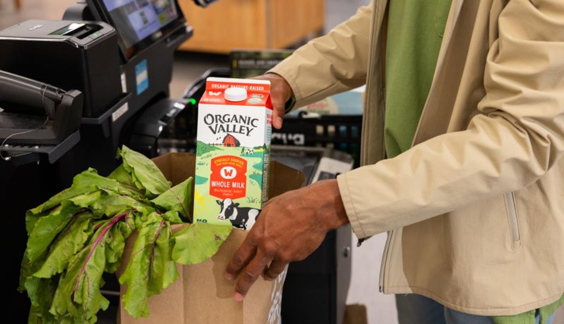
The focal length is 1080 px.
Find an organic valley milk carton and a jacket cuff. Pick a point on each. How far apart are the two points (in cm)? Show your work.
Organic valley milk carton: pixel (232, 151), depth ~ 154.6 cm
Jacket cuff: pixel (350, 207), depth ~ 145.3 cm
Gap across the image ~ 18.0 cm
Depth gap = 154.6 - 145.3 = 9.3 cm
Distance = sqrt(gap across the image**2 + depth gap**2) = sqrt(18.0**2 + 9.3**2) = 20.3 cm
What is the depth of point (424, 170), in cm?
144.3
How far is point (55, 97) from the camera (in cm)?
168.7
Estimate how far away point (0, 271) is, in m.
1.810
